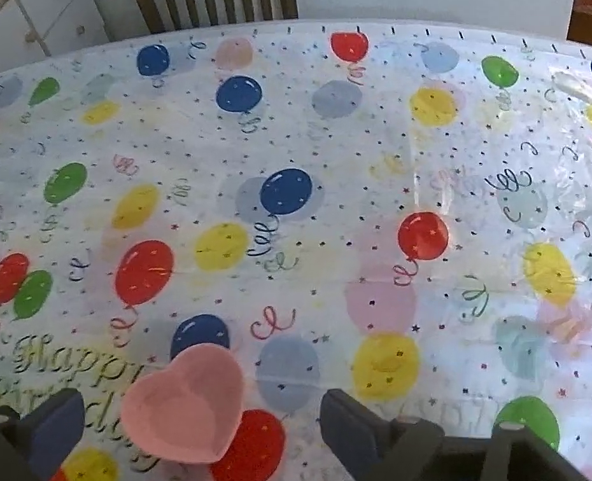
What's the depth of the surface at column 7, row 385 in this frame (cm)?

28.5 cm, roughly.

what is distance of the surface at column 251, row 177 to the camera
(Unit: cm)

I'd estimate 37.6 cm.

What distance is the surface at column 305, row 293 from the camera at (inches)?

Estimated at 12.3 in.

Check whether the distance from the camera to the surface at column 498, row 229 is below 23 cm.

nope

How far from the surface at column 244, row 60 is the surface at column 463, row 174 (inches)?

9.9 in

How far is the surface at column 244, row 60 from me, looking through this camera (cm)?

Estimated at 47.0 cm.

